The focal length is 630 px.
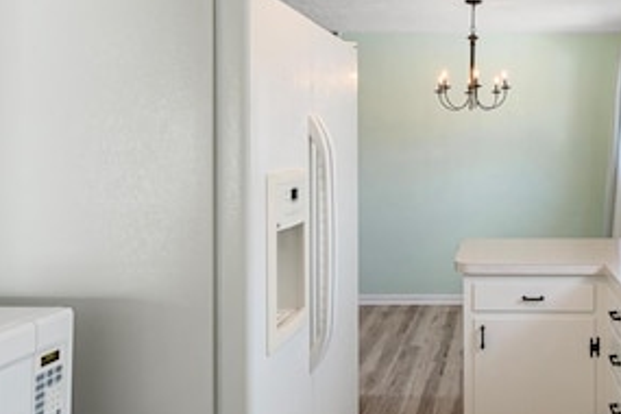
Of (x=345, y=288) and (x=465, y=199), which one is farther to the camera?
(x=465, y=199)

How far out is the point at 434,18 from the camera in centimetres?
480

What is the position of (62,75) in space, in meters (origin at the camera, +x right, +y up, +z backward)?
(-0.50, 0.28, -1.41)

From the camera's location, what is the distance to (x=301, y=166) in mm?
1659

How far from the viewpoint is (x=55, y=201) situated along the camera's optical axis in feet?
4.75

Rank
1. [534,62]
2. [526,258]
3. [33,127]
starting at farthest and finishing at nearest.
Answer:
1. [534,62]
2. [526,258]
3. [33,127]

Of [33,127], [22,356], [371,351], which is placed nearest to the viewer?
[22,356]

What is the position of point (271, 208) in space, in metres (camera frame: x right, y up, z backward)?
(-0.08, 0.00, -1.46)

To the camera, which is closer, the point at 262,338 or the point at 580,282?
the point at 262,338

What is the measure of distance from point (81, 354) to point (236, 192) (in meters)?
0.47

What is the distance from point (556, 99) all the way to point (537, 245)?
2.78 metres

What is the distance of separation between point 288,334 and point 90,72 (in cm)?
74

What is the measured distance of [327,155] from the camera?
184 cm

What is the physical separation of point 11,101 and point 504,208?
4.65 meters

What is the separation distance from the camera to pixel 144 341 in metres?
1.44

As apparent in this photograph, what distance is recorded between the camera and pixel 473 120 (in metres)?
5.43

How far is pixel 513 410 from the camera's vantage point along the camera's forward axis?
263cm

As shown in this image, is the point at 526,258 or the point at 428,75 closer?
the point at 526,258

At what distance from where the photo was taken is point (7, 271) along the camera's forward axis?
148 cm

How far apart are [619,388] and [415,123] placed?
3.65 meters

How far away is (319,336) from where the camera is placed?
189 cm

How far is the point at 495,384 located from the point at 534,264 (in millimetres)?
532

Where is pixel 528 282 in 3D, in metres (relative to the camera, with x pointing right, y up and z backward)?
(0.90, -0.31, -2.51)
